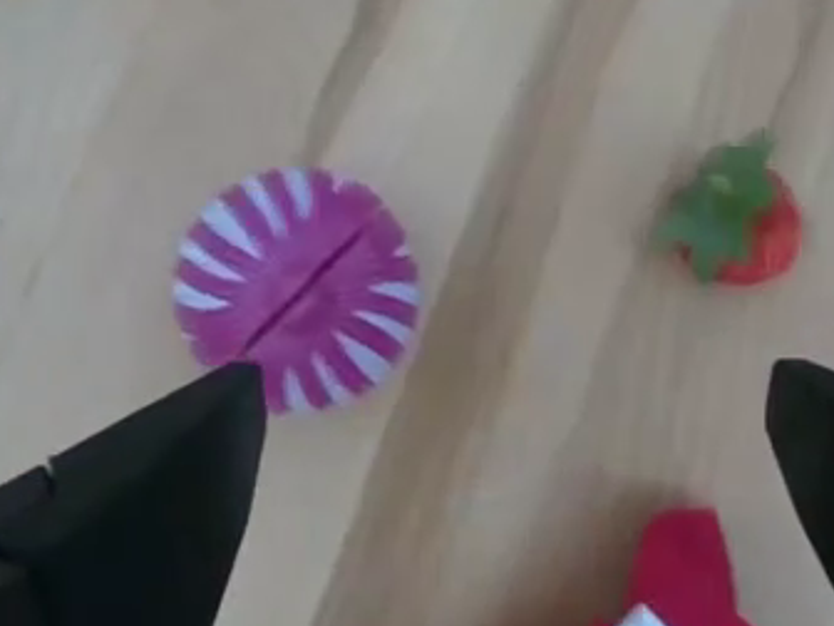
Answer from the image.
Which direction, left or right, is a sideways-moving arm going if it passes over the purple striped ball before the small strawberry at [738, 217]?
[A] left
[B] right
[B] right
When the purple striped ball is pulled away from the small strawberry at [738, 217], which side of the purple striped ball goes last, left or right?
[A] right
[B] left
[A] right
